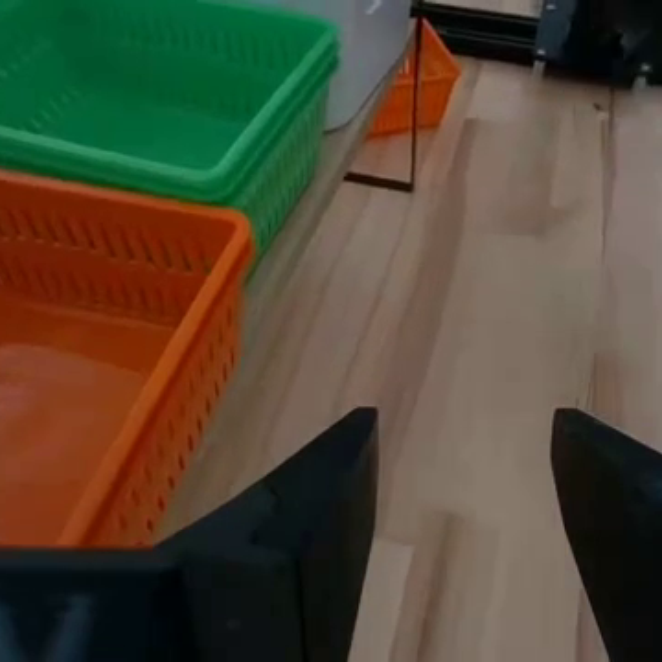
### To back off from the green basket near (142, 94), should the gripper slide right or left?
right

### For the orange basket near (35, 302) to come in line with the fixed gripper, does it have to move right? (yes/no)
yes

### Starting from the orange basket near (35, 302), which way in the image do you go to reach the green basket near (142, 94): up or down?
up

